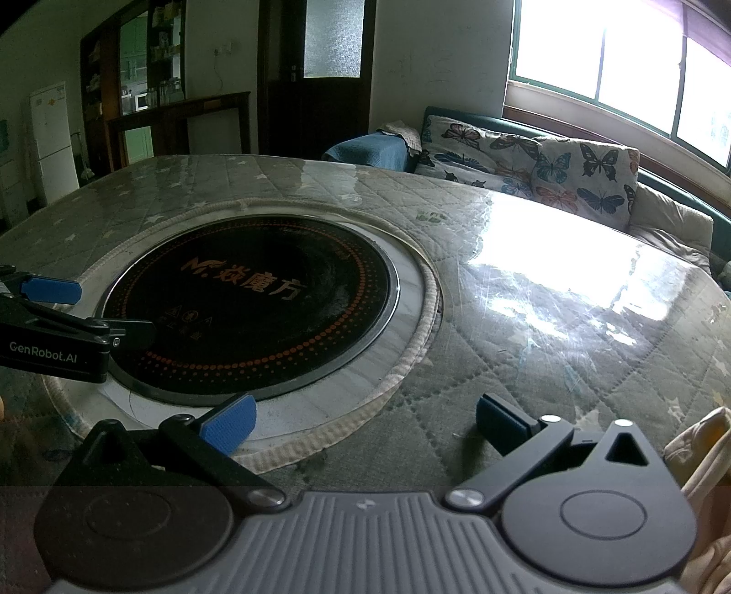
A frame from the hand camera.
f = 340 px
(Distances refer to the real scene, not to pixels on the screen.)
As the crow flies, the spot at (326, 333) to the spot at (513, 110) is two thousand two hundred two millimetres.
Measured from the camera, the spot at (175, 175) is four hundred eighty-four millimetres away.
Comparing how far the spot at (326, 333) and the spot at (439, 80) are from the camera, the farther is the spot at (439, 80).
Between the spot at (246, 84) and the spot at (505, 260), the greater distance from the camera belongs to the spot at (246, 84).
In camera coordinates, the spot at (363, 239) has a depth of two hundred ninety-nine millimetres.
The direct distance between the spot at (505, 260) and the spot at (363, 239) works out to one hundred twenty-seven millimetres.
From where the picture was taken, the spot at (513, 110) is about one thousand seven hundred five millimetres away.
